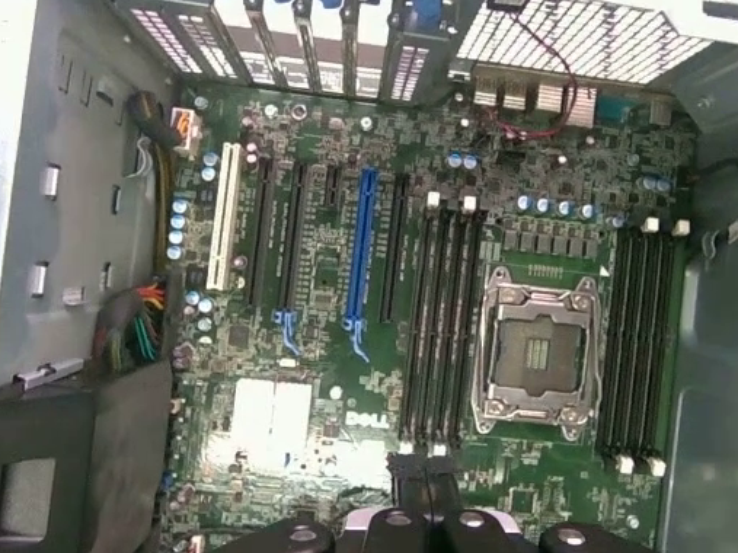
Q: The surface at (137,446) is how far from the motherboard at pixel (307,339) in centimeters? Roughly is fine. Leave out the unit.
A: 11
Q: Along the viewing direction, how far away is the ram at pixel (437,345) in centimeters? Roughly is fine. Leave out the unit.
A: 35
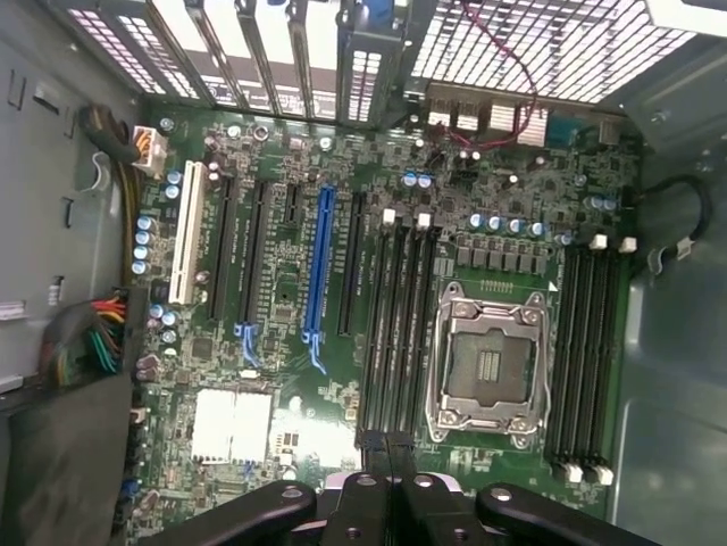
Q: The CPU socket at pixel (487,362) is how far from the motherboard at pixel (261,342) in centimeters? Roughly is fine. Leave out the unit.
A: 15
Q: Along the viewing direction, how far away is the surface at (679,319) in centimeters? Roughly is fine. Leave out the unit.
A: 26
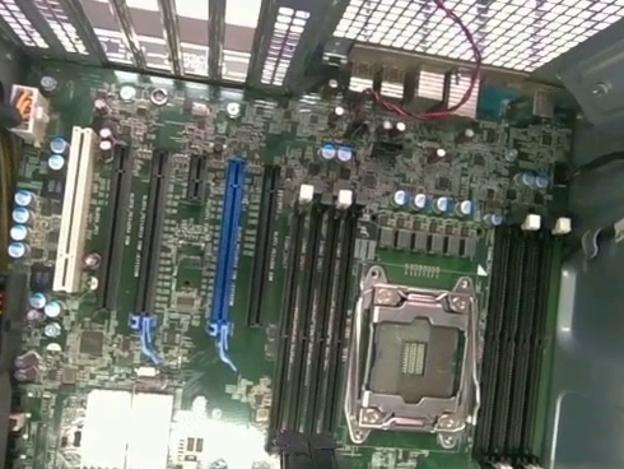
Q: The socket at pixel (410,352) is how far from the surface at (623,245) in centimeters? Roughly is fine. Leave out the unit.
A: 13
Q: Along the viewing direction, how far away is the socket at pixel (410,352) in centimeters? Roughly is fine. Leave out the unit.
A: 29
